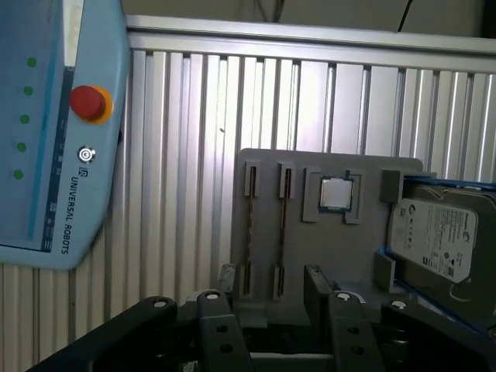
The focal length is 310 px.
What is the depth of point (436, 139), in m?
0.345
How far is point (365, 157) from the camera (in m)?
0.337
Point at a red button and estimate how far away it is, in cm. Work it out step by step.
Location: (87, 101)
Endpoints: (87, 85), (87, 119)
Size in pixels = 119 - 85 = 34 px
Real size ≈ 3.1 cm
Depth = focal length * real size / size in pixels = 310 * 3.1 / 34 = 28.3 cm
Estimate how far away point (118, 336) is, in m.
0.086
